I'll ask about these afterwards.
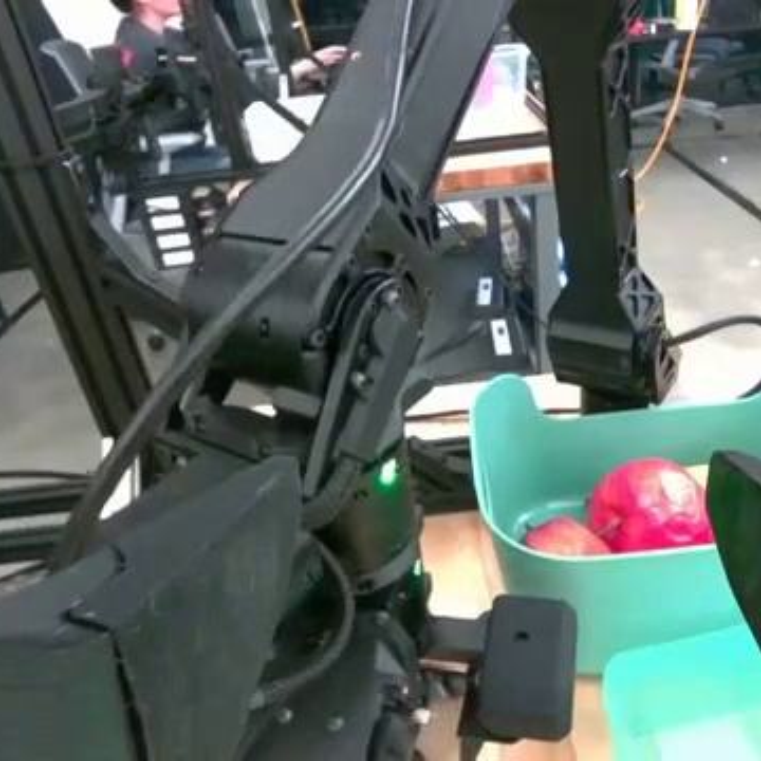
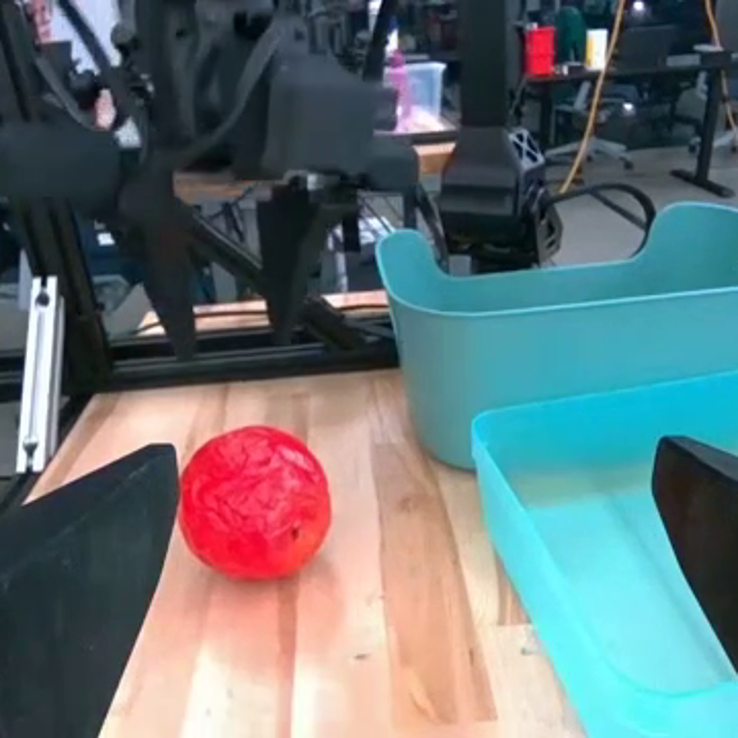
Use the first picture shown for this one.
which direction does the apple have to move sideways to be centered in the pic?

left

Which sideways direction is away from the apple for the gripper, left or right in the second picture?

right

